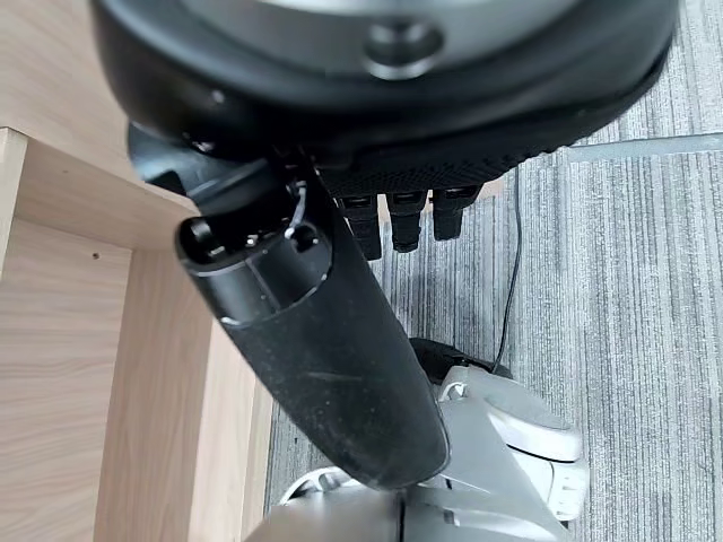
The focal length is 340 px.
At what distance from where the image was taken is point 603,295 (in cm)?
53.1

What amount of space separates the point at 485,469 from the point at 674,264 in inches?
22.04

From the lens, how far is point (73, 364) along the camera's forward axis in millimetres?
565

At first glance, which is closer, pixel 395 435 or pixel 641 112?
pixel 395 435

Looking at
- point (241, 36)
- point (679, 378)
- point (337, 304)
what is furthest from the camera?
point (679, 378)

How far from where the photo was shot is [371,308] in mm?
68

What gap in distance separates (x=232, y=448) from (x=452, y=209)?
0.579 metres

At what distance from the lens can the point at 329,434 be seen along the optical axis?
74 mm

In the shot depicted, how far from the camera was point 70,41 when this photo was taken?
0.217 meters

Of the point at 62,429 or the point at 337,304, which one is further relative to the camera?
the point at 62,429

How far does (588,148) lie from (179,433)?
0.835 m

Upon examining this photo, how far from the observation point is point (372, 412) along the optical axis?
73 millimetres

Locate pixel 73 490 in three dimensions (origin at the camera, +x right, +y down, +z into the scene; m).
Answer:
(-0.478, 0.346, 0.565)

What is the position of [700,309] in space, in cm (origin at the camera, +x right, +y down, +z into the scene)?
(49.5, 3.8, 49.2)

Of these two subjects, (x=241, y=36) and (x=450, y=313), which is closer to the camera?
(x=241, y=36)

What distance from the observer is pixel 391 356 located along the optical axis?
0.072 m

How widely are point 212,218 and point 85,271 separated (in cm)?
67.8

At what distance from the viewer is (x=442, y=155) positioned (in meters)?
0.060

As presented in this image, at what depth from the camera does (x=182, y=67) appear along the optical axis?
4.3 centimetres

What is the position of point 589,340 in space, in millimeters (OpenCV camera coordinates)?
(354, 88, 529)

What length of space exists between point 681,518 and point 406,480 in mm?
641

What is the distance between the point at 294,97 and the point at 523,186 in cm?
62.5

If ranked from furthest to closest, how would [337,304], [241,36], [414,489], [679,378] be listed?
[679,378] → [414,489] → [337,304] → [241,36]
